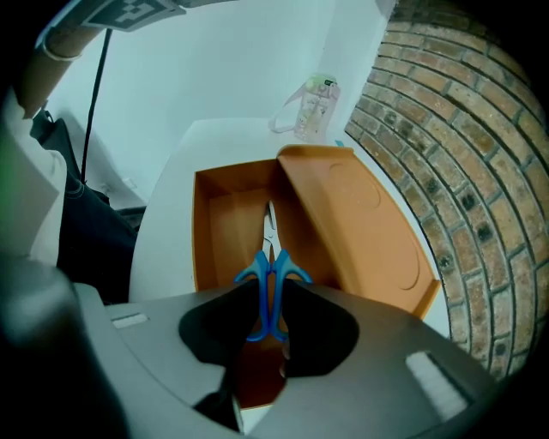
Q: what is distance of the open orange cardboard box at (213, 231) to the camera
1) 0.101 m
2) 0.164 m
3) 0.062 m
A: 2
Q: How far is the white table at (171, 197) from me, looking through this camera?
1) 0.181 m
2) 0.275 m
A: 1
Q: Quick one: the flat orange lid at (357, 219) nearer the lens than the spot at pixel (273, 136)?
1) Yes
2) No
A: 1
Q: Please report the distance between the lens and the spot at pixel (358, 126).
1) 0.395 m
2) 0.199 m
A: 1
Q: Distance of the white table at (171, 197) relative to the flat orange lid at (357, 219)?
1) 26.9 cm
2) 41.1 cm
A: 1
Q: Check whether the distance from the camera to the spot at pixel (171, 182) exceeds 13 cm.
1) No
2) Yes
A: 2
